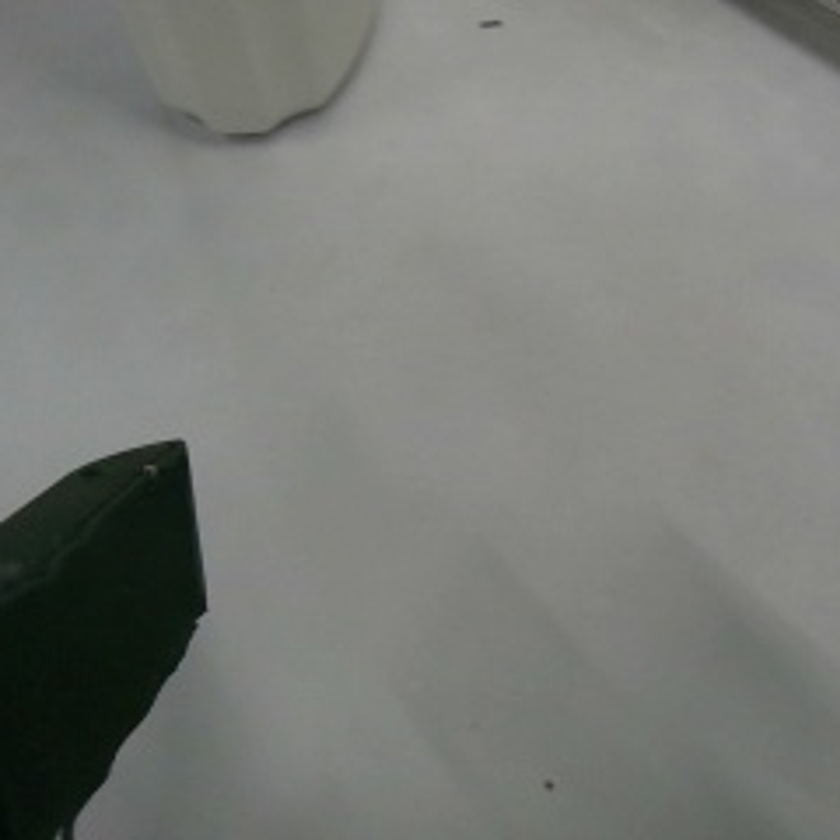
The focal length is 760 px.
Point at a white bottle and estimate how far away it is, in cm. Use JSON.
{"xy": [246, 61], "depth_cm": 16.3}
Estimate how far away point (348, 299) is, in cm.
15.8
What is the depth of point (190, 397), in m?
0.15
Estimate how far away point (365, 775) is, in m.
0.12
